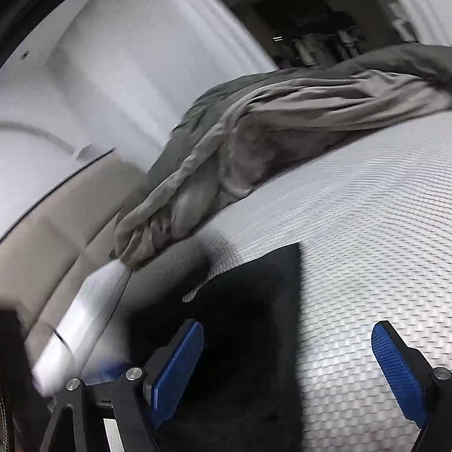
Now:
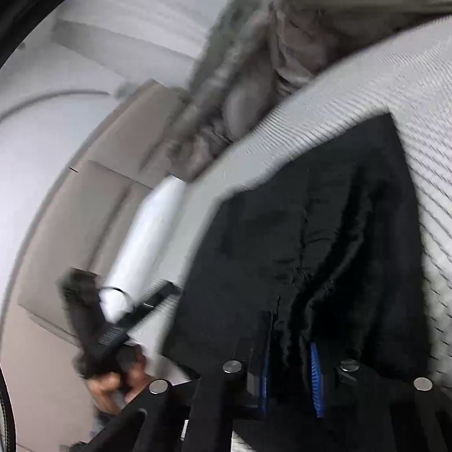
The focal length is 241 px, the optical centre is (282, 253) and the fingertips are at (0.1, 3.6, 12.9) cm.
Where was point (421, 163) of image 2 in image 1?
[310, 284]
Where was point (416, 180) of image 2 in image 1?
[305, 296]
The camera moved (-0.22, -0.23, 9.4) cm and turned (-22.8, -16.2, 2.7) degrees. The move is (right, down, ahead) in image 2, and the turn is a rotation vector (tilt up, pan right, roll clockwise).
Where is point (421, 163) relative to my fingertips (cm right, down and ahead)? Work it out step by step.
Same point in image 1: (310, 284)
Lens distortion: too large to triangulate
Depth by eye ~ 16.3 cm
Right of the camera ~ 11.3 cm
Down from the camera ~ -7.3 cm
Offset = (right, down, depth) - fingertips = (11.3, -7.3, 16.3) - (0.1, 3.6, 12.9) = (11.2, -10.9, 3.4) cm
If I closed now, would that point be between the fingertips? no
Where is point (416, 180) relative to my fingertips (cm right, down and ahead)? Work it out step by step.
Same point in image 1: (305, 296)
Lens distortion: too large to triangulate
Depth by eye ~ 15.9 cm
Right of the camera ~ 10.3 cm
Down from the camera ~ -5.6 cm
Offset = (right, down, depth) - fingertips = (10.3, -5.6, 15.9) - (0.1, 3.6, 12.9) = (10.2, -9.2, 3.0) cm
If I closed now, would that point be between the fingertips? no
